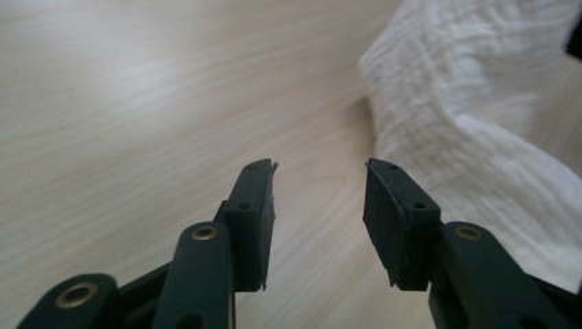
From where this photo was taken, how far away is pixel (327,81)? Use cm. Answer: 25.4 centimetres
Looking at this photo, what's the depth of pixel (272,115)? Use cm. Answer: 21.5 centimetres
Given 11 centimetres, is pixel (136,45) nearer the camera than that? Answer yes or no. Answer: no
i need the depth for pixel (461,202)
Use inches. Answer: 7.5 inches
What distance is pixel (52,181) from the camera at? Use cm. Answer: 15.3 centimetres
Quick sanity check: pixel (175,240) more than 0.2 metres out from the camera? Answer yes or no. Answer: no
